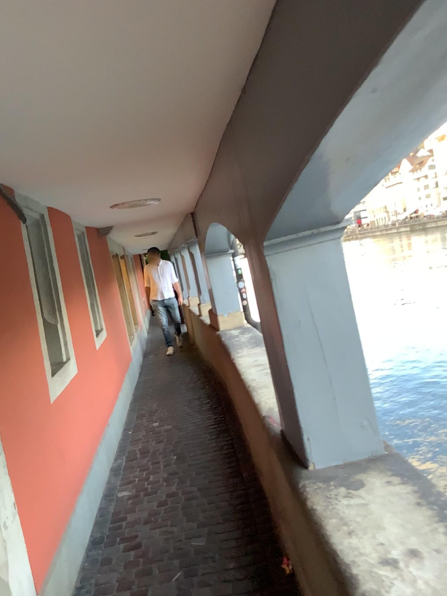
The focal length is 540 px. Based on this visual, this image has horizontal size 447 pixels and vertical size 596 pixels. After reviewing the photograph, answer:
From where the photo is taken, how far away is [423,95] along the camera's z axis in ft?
2.92

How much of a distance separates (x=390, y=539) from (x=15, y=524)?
1375 millimetres

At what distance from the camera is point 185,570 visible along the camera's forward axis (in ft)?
8.62

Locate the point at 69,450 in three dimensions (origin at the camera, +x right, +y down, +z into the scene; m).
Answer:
(-0.89, 0.88, 3.11)

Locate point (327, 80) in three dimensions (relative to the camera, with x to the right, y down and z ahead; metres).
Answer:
(0.17, -0.36, 0.88)

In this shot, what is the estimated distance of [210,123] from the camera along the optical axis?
1976 millimetres

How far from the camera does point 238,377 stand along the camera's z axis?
408cm

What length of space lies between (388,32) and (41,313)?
111 inches

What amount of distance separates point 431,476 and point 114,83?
1548 millimetres

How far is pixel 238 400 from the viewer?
12.5 feet

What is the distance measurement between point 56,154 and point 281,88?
1.22m

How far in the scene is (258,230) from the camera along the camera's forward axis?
1.88 metres

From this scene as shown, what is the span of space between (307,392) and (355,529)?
58 cm

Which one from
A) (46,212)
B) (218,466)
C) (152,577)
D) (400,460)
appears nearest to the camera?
(400,460)

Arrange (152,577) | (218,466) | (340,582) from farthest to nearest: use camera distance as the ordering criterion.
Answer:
(218,466) → (152,577) → (340,582)

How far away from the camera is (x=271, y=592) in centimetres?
232

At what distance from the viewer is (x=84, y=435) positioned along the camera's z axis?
362 cm

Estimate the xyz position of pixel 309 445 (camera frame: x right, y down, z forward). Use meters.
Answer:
(0.32, 0.55, 2.00)

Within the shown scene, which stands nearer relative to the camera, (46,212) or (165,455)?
(46,212)

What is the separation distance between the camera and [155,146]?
2252mm

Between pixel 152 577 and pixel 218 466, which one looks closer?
pixel 152 577

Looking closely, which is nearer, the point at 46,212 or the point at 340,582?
the point at 340,582

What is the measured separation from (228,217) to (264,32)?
1.26m
